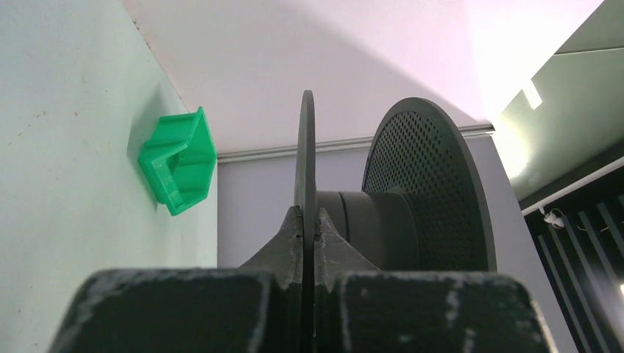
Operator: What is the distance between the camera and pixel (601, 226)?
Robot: 2002 millimetres or so.
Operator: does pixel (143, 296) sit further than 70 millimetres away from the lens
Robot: No
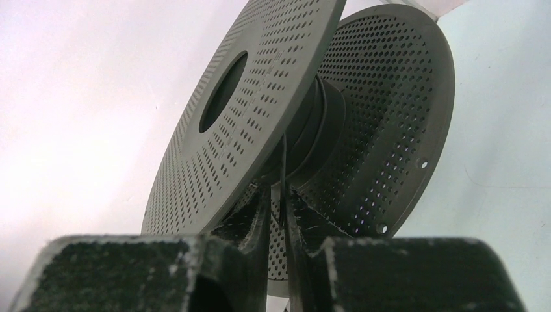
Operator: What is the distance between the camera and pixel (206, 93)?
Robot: 198 millimetres or so.
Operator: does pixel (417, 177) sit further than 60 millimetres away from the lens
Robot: Yes
